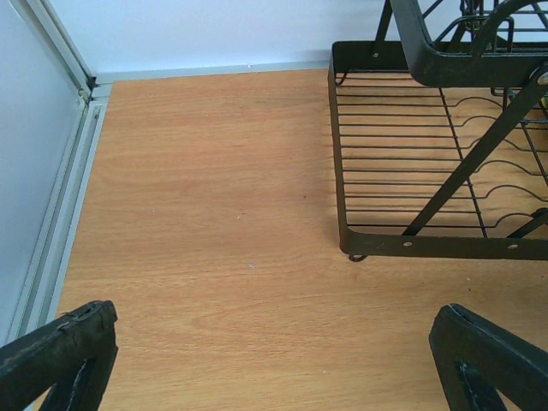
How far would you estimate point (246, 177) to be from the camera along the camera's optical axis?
16.44 inches

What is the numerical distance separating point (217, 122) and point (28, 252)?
28.3cm

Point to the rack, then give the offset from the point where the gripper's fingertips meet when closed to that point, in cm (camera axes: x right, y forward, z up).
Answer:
(428, 244), offset (14.9, 22.3, -0.6)

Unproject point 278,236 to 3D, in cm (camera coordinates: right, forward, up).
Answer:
(0.8, 37.8, -3.8)

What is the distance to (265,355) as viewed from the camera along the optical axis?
12.51 inches

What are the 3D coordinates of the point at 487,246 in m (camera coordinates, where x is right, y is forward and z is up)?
(0.206, 0.316, -0.041)

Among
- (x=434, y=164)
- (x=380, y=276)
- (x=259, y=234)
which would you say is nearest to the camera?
(x=380, y=276)

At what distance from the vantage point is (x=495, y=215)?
0.382m

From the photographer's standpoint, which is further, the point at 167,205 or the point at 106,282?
the point at 167,205

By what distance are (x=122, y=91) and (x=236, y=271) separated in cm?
33.6

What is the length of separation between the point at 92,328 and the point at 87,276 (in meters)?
0.322

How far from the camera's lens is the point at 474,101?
0.468 m

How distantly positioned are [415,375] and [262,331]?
0.147 metres

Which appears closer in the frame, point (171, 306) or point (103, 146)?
point (171, 306)

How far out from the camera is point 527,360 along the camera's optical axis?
0.063 metres

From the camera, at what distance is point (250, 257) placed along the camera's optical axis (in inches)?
14.42

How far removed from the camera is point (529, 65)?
0.501 ft

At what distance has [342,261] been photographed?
0.362m
